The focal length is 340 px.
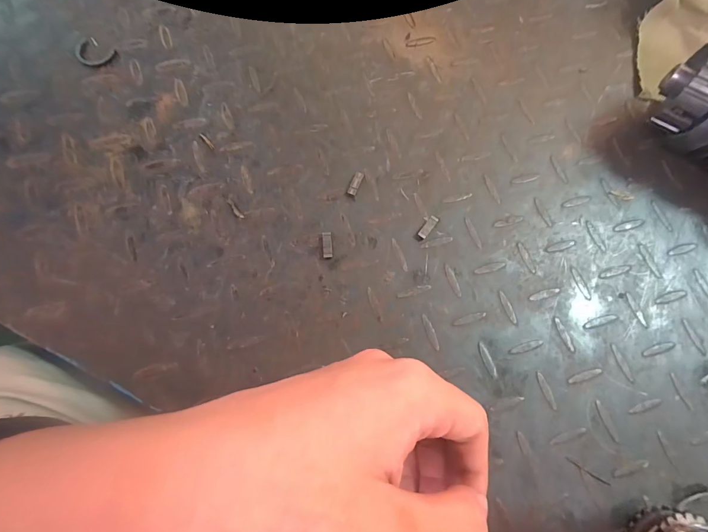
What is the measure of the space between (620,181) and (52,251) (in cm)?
40.2

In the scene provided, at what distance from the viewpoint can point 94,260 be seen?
221 mm

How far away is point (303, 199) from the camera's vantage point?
0.791 ft

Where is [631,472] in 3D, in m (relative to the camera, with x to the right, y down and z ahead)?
(0.165, 0.122, 0.204)

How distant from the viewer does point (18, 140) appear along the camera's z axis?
0.798 feet

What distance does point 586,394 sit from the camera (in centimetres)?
21.5

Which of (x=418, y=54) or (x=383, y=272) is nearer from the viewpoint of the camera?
(x=383, y=272)

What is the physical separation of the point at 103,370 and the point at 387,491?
7.49 inches

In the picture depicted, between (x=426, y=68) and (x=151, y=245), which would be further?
(x=426, y=68)

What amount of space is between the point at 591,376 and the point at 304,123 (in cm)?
26.1

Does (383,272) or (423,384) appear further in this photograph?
(383,272)

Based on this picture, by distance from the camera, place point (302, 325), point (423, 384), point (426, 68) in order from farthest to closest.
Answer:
point (426, 68) > point (302, 325) > point (423, 384)

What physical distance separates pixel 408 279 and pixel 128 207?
195mm

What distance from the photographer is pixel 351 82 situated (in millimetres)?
269

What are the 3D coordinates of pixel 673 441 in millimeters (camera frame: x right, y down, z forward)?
(196, 107, 211)

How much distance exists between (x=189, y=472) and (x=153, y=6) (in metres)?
0.348

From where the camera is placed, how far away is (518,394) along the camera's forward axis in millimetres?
214

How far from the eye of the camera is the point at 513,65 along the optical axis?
28.2cm

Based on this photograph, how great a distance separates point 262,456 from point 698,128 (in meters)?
0.320

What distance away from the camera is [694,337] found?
0.752 ft

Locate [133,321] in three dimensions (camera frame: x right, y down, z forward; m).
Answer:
(-0.136, 0.034, 0.211)

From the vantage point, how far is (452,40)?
28.6cm

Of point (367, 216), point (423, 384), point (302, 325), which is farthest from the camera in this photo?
point (367, 216)
